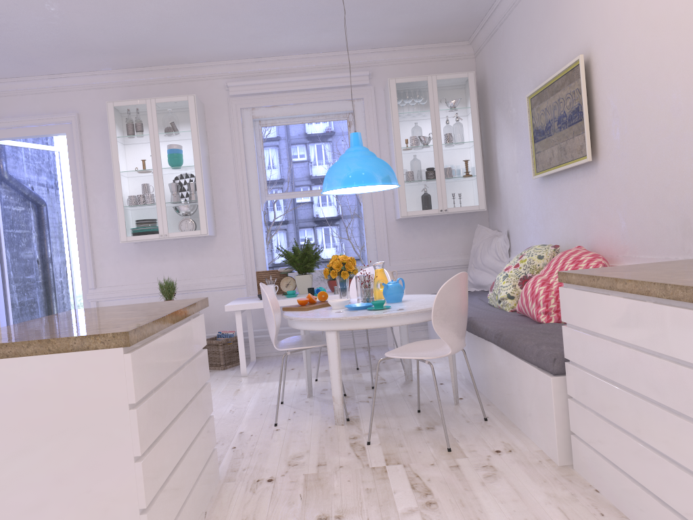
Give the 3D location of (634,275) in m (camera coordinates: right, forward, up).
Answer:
(0.97, 2.03, -0.05)

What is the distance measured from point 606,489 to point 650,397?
0.58m

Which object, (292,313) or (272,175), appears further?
(272,175)

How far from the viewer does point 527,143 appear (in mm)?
4751

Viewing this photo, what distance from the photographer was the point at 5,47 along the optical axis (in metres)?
5.01

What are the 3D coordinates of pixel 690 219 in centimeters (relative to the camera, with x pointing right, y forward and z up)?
(156, 272, 18)

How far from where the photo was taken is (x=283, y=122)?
20.0 feet

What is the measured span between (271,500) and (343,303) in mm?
1543

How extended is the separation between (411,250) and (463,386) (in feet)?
7.17

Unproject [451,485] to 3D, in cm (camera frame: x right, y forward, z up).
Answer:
(44, 249, -94)

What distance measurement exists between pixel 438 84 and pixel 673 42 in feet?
9.96

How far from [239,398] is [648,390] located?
305 cm

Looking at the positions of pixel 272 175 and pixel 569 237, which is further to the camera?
pixel 272 175

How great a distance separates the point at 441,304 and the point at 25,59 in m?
4.57

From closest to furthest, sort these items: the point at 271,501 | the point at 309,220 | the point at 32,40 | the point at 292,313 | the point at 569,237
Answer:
the point at 271,501 → the point at 292,313 → the point at 569,237 → the point at 32,40 → the point at 309,220

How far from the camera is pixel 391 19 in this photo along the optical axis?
5189 mm

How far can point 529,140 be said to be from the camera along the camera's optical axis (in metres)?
4.51

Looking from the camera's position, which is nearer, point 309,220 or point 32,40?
point 32,40

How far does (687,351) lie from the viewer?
164cm

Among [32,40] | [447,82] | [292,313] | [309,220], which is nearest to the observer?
[292,313]

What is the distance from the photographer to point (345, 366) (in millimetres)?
5108

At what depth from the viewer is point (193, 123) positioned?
5.56m

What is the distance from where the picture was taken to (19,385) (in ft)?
5.69
